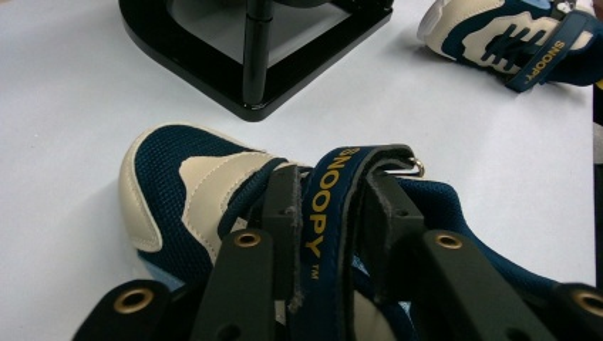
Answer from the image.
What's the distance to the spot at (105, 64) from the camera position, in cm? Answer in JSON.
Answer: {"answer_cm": 24.3}
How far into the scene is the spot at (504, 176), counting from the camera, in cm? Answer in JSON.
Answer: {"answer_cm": 25.6}
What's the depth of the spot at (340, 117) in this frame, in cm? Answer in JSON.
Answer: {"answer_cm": 26.1}
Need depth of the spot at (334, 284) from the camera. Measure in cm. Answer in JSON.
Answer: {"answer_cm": 8.1}
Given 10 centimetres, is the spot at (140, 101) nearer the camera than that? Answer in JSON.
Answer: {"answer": false}
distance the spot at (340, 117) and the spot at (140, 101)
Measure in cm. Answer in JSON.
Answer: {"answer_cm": 15.6}
